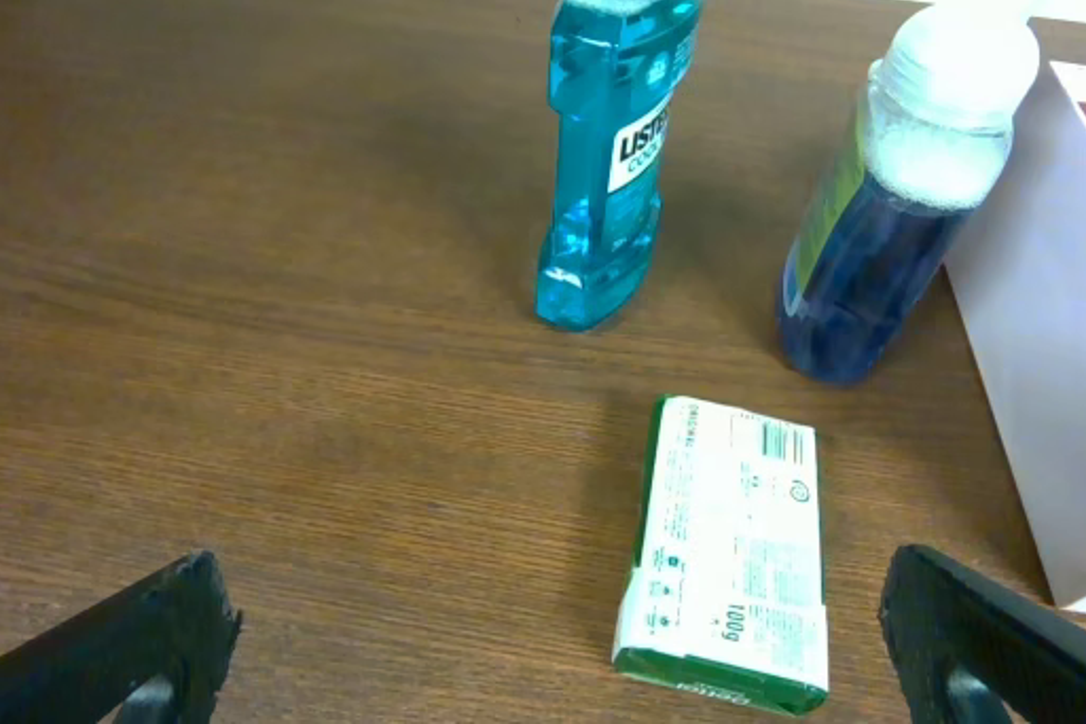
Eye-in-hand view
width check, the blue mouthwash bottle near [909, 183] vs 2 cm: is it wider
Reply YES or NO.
YES.
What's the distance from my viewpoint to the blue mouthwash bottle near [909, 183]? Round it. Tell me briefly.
The estimated depth of the blue mouthwash bottle near [909, 183] from the camera is 21 cm.
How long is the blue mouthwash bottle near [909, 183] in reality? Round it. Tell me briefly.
Measured along its longest side, the blue mouthwash bottle near [909, 183] is about 14 cm.
